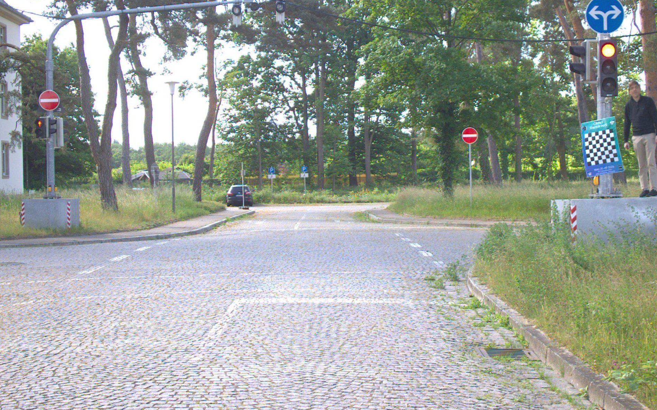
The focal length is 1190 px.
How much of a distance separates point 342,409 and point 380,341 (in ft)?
11.3

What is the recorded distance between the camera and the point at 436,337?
456 inches

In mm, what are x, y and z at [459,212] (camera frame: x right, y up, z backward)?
(4896, -293, -44418)

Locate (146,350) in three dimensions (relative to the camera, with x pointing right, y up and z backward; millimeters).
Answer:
(-1626, -1294, -10620)

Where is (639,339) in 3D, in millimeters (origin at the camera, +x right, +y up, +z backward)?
(2504, -1080, -9593)

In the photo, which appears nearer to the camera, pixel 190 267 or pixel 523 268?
pixel 523 268

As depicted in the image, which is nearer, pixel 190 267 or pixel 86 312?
pixel 86 312

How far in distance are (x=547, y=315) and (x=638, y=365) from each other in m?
3.18

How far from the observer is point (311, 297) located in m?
15.4

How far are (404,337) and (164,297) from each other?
208 inches

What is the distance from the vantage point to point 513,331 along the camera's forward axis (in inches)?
489

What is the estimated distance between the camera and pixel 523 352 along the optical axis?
11118 millimetres

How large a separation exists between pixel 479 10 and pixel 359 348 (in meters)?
39.7

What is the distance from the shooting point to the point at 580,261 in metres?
14.1

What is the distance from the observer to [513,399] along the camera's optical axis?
28.1 ft

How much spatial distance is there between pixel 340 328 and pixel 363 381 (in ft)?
10.8

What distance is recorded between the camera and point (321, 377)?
906 centimetres

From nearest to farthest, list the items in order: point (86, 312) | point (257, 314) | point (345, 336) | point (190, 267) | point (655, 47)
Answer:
point (345, 336) → point (257, 314) → point (86, 312) → point (190, 267) → point (655, 47)

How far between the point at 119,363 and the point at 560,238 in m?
8.17

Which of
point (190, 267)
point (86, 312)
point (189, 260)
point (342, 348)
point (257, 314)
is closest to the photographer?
point (342, 348)

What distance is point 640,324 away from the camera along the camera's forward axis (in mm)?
9856

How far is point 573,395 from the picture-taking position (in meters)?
8.96
